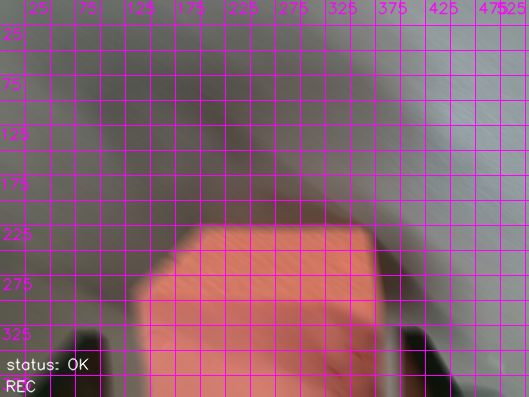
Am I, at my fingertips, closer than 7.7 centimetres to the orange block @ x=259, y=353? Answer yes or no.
yes

